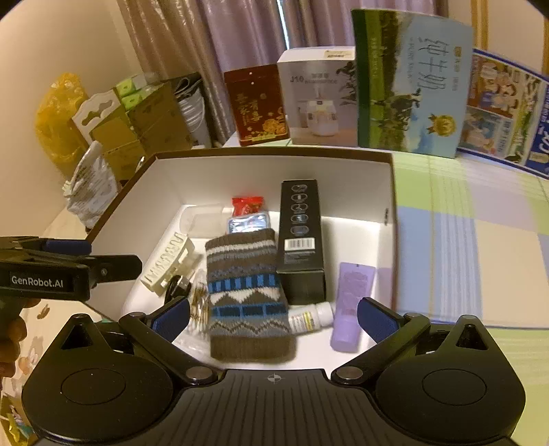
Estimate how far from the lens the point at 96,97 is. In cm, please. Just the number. 95.4
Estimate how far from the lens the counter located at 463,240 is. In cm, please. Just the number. 29.6
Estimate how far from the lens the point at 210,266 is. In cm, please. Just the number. 28.6
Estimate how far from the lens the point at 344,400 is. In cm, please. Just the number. 4.7
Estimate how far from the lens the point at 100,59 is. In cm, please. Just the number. 105.5
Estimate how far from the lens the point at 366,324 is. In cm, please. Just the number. 12.0
